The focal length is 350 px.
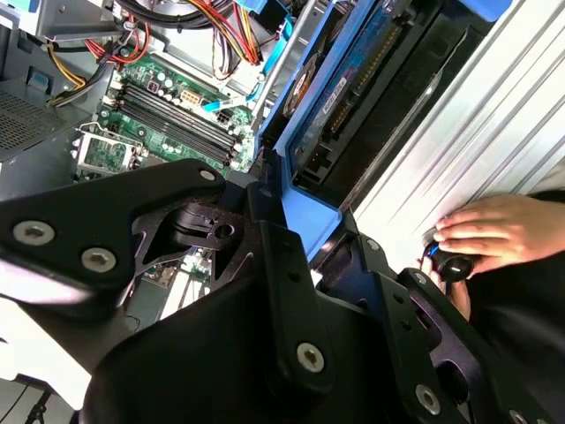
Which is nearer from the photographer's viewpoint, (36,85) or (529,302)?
(36,85)

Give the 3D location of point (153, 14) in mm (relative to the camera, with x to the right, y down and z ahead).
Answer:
(-109, -167, 295)

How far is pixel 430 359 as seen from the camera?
0.078m

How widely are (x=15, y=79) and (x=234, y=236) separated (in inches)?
16.31

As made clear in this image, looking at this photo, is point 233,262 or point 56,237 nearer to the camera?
point 56,237

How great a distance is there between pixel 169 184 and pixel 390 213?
1.383ft

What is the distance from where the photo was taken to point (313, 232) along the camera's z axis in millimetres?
136

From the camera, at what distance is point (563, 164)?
46.7cm

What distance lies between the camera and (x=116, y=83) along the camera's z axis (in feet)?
1.174

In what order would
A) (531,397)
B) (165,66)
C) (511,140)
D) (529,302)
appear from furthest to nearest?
(529,302)
(511,140)
(165,66)
(531,397)

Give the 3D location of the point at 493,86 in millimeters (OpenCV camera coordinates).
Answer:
(244, -142, 396)

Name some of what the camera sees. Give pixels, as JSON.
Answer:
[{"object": "disk", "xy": [349, 84]}]

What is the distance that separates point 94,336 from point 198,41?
0.369m

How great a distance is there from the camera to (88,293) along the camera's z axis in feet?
0.201

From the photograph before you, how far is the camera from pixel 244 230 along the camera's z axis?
10.4cm

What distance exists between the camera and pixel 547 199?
1.593 ft

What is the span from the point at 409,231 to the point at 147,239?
454 millimetres

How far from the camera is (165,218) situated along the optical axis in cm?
9.9
